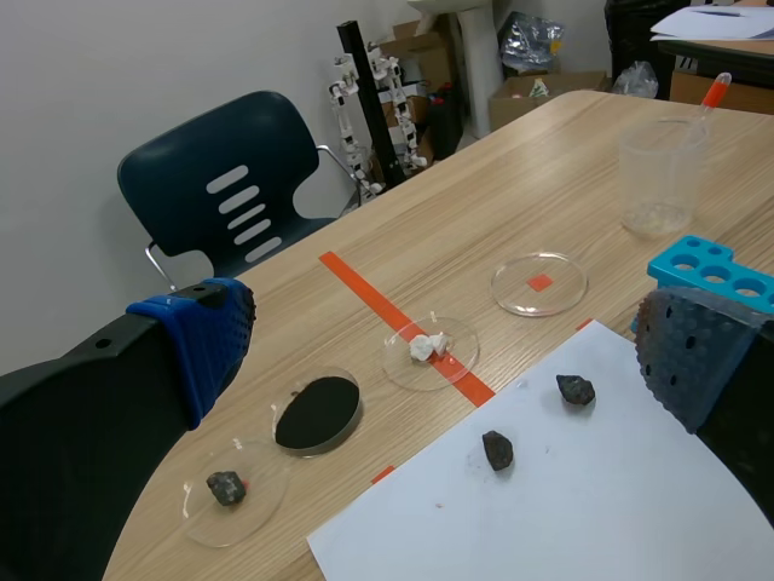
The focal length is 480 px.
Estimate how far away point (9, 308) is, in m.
0.92
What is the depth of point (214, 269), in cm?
124.3
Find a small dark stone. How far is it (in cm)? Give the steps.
Location: (498, 448)
Opposite edges: (493, 431), (504, 467)
Span in pixels = sqrt((504 - 493)^2 + (467 - 431)^2) = 38 px
Physical span ≈ 2.6 cm
Depth = focal length * physical span / span in pixels = 480 * 2.6 / 38 = 32.8 cm
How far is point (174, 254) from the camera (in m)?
1.08
